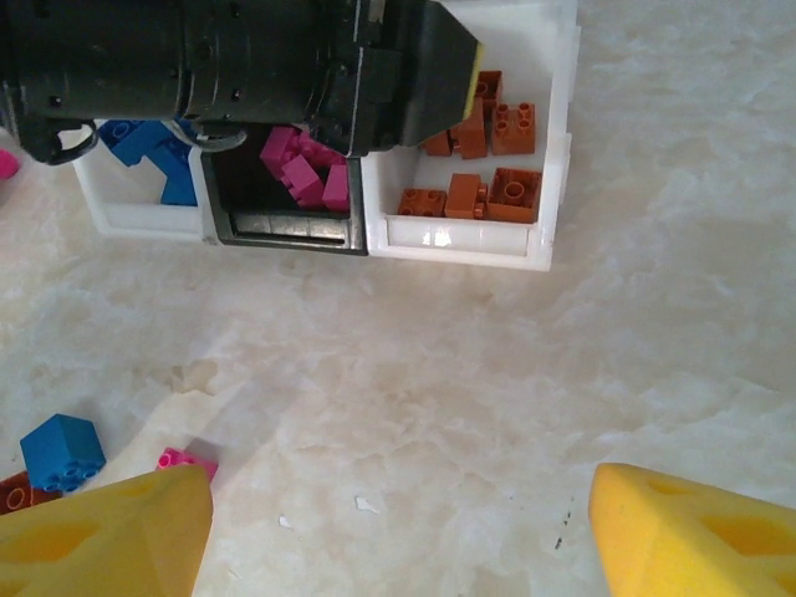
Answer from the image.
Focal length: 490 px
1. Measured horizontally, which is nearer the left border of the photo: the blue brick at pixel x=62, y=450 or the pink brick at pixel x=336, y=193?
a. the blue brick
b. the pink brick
a
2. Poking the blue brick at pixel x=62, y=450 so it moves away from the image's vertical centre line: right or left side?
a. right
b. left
a
